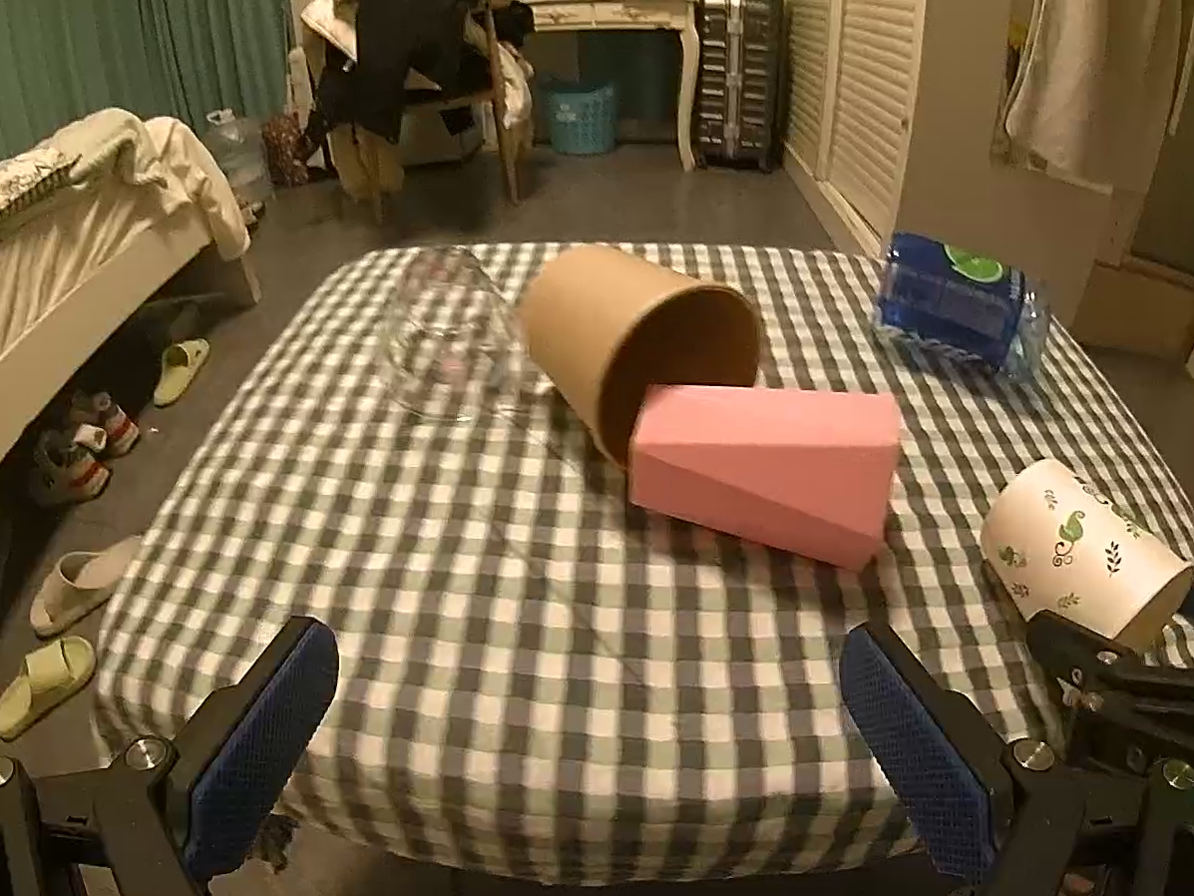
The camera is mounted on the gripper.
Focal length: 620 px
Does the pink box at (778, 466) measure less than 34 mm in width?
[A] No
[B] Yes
A

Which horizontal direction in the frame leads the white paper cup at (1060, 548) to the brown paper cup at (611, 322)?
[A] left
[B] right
A

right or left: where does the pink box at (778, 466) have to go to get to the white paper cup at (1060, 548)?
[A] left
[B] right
B

